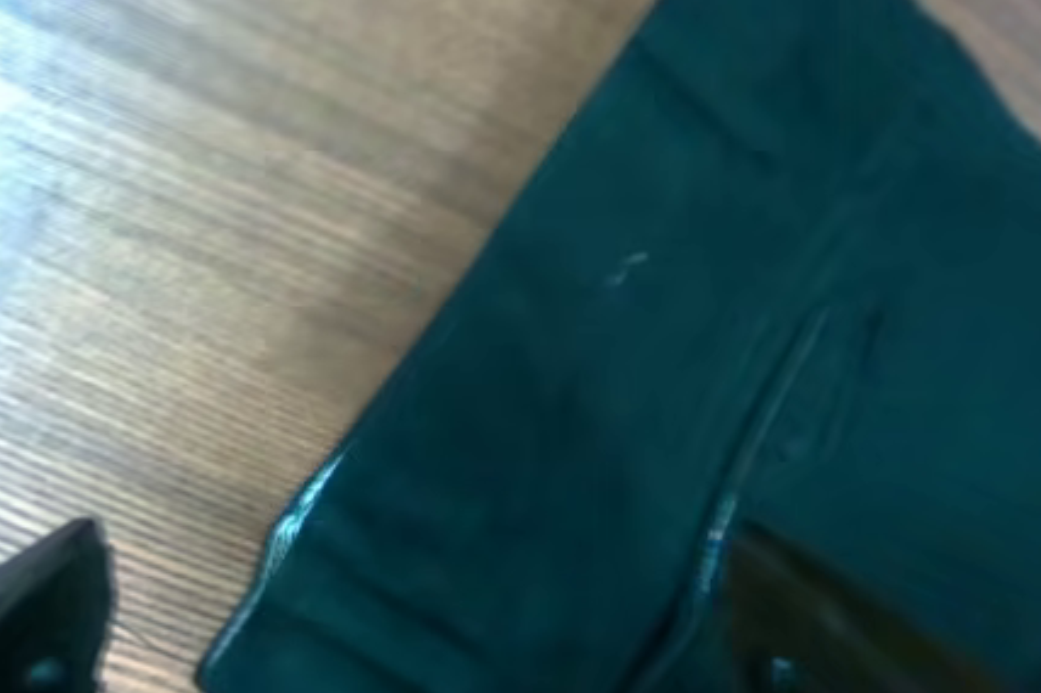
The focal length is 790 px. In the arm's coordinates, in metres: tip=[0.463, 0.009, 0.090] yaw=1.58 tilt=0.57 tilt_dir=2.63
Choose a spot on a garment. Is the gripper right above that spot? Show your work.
Garment: at (813, 322)
Where the gripper would land: (288, 428)
Gap right in the picture ≈ 0.150 m
Gap up in the picture ≈ 0.027 m
Picture right, in the arm's axes = (cos(yaw), sin(yaw)) = (cos(1.58), sin(1.58)) = (-0.009, 1.000)
Picture up, in the arm's axes = (-sin(yaw), cos(yaw)) = (-1.000, -0.009)
Move = gap right · picture right + gap up · picture up = 0.150 · (-0.009, 1.000) + 0.027 · (-1.000, -0.009) = (-0.028, 0.150) m
Target = tip + move = (0.463, 0.009) + (-0.028, 0.150) = (0.435, 0.159) m
Distance to move = √((-0.028)² + 0.150²) = 0.153 m
Lined up (within 0.02 m)? 0.153 ≥ 0.02, so no
